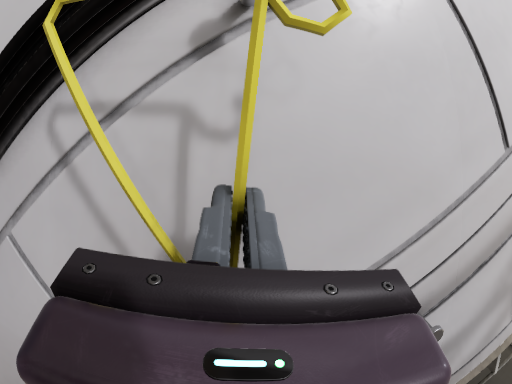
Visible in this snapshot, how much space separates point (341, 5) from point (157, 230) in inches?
6.76

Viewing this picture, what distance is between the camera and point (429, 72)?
0.213 meters

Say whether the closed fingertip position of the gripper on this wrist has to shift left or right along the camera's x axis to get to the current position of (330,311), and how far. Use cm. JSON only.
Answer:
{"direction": "right", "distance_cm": 3.2}

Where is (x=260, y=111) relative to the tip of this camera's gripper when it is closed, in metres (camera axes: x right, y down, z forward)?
(0.015, -0.073, 0.052)

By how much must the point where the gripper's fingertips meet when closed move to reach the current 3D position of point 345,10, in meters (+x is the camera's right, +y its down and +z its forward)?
(0.063, -0.110, -0.042)

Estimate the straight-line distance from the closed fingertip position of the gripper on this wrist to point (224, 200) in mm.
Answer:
25

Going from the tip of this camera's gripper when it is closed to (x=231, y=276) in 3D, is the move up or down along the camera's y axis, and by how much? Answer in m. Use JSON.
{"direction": "down", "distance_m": 0.019}

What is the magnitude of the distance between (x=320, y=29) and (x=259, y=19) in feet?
0.113

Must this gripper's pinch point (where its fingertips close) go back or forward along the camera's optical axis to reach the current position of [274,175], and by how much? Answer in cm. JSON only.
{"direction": "forward", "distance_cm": 6.5}

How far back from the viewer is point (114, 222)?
0.753ft

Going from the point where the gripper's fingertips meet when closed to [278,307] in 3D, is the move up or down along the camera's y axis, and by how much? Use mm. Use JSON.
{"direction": "down", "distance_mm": 25}

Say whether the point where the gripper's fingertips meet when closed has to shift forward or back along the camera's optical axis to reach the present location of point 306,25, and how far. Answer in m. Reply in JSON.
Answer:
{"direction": "back", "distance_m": 0.040}

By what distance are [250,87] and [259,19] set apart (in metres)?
0.040

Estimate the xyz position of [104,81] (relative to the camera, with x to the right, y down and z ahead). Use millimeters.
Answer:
(-139, -102, 200)

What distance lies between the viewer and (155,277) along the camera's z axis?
66mm

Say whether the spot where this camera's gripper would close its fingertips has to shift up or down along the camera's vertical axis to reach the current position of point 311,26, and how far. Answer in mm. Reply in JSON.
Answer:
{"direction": "up", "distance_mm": 97}

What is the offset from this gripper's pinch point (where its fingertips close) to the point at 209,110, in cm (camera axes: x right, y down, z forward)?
(-2.8, -7.4, 4.9)

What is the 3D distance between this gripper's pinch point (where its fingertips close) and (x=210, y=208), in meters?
0.036

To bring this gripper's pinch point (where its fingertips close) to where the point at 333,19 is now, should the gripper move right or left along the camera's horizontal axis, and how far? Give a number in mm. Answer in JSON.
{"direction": "right", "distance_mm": 55}

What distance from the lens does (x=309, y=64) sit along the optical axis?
0.208 metres
